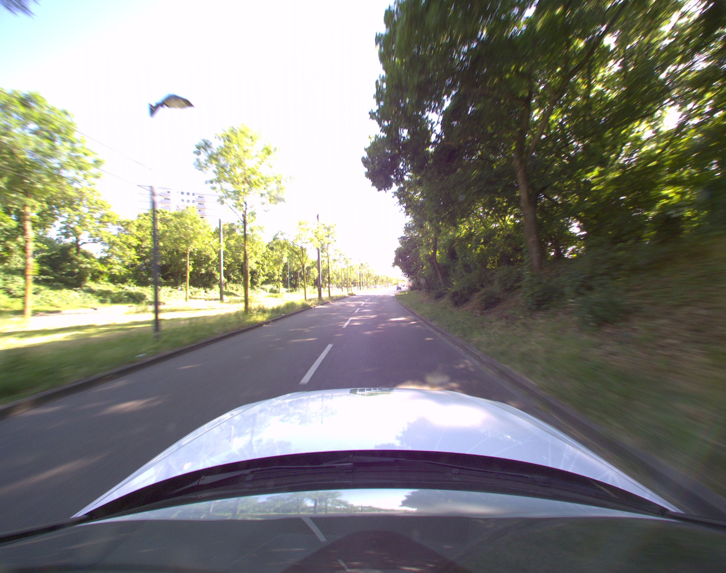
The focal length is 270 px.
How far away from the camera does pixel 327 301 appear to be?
1014 inches

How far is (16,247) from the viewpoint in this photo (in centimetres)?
2426

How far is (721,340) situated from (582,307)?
198 centimetres

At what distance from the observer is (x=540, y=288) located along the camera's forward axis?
7.55 meters

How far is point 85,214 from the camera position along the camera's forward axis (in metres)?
21.6

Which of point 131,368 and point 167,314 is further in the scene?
point 167,314

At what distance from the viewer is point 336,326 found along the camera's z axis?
10.7m

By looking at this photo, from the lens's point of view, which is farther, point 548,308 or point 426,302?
point 426,302

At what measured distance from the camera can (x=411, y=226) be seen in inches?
756

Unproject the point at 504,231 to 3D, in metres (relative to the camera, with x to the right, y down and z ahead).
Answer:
(8.22, -3.19, 16.39)

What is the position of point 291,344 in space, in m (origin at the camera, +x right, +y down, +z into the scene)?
(-2.08, 1.59, 7.36)

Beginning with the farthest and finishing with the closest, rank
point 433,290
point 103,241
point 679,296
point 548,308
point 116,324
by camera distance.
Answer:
point 103,241 > point 433,290 > point 116,324 > point 548,308 > point 679,296

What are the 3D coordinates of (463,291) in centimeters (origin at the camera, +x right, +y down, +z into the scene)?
(475, 32, 1357)

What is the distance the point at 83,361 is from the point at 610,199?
13751 mm

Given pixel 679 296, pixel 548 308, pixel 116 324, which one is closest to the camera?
pixel 679 296

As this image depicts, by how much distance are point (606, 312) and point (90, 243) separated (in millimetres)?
32370

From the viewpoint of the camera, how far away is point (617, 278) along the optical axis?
6.24 metres

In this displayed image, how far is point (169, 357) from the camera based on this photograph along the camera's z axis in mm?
5844

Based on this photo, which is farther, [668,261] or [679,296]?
[668,261]

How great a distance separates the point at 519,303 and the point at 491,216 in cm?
295

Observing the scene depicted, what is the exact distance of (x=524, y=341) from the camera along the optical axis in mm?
5759

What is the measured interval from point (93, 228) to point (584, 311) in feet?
103

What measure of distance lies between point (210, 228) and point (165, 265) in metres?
17.5
